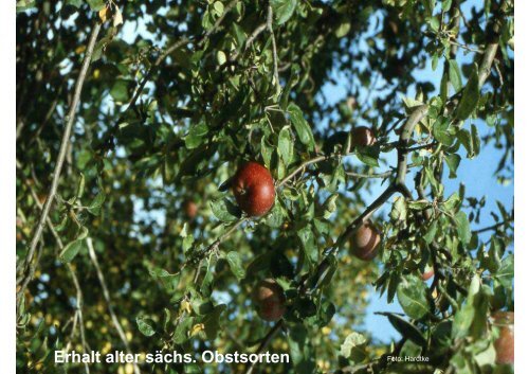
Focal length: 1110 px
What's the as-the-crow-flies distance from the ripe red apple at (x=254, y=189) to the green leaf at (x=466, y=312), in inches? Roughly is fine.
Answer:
Approx. 14 in.
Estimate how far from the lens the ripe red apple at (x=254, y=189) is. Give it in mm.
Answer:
Approx. 1431 mm.
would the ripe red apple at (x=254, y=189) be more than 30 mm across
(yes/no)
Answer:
Yes.
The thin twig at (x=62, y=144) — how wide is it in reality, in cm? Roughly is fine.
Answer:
Approx. 1 cm.
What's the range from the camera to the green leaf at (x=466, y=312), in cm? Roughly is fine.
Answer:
Approx. 118 cm.
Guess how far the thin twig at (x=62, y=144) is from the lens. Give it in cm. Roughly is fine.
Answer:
Approx. 153 cm.
